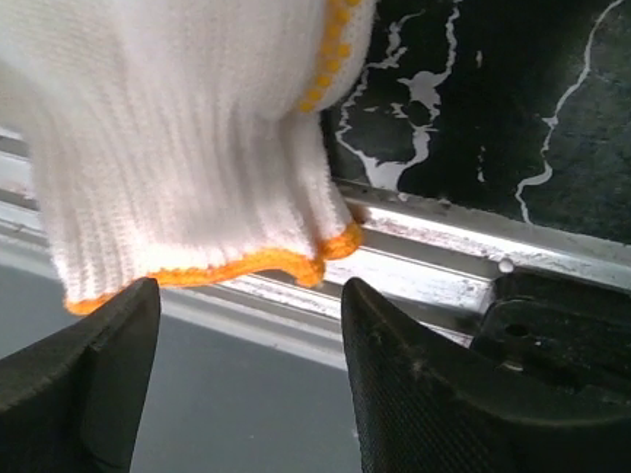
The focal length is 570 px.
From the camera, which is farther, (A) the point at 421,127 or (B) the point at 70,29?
(A) the point at 421,127

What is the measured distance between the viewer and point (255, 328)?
0.228m

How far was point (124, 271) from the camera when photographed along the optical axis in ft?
0.523

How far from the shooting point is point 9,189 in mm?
214

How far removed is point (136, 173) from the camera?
0.473ft

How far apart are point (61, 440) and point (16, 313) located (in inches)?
9.78

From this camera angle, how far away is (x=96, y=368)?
0.086m

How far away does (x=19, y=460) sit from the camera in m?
0.059

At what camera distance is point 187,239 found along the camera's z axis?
152mm

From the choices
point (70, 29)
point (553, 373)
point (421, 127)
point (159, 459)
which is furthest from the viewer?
point (159, 459)

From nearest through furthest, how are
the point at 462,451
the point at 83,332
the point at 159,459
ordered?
1. the point at 462,451
2. the point at 83,332
3. the point at 159,459

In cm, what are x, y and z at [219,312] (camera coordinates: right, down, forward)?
(-3.9, 3.0, 22.8)

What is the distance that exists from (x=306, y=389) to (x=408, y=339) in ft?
0.524

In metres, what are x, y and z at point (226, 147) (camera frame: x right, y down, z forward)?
(-0.021, -0.021, 0.133)

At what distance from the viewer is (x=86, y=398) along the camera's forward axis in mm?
82

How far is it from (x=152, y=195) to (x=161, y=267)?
2.3cm

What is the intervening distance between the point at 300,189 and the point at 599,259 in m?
0.081

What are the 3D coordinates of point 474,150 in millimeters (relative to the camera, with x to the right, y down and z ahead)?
(39, -21, 143)

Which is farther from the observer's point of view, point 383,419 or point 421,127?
point 421,127

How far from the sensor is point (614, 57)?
118mm

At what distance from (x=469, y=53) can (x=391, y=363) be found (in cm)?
7.0

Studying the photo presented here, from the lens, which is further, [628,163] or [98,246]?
[98,246]
